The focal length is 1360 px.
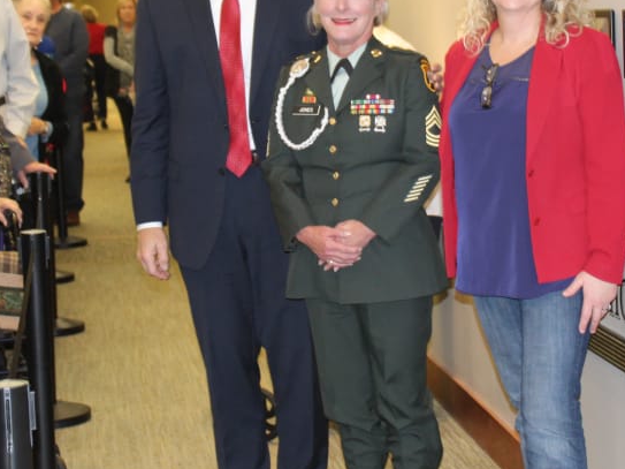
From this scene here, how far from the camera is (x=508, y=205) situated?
2954 millimetres

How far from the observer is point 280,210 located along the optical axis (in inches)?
131

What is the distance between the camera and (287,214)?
3287 mm

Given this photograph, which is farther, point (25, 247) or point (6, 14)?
point (6, 14)

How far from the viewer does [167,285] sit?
814 centimetres

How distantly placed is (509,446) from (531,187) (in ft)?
5.14

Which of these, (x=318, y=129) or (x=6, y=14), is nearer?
(x=318, y=129)

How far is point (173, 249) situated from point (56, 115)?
408 centimetres

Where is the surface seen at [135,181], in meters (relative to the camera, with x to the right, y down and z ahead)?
(-0.47, -0.14, 3.64)

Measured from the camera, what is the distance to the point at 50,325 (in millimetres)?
3670

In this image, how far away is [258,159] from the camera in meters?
3.53

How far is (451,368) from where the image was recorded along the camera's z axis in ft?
17.0

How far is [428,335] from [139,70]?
104cm

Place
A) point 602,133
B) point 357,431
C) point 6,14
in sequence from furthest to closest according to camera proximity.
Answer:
point 6,14 > point 357,431 > point 602,133

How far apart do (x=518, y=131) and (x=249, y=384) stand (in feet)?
3.90

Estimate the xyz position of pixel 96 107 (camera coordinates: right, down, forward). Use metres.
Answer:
(-3.49, -2.05, 22.28)

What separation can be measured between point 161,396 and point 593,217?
3.09 metres

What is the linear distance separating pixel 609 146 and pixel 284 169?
83 centimetres

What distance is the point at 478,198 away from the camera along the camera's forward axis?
3.01 m

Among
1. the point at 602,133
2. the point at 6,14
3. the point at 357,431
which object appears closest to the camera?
the point at 602,133

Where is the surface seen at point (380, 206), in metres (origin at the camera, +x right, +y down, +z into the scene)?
(0.16, -0.06, 3.17)

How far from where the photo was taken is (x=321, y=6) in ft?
10.6

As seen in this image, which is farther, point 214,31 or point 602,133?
point 214,31
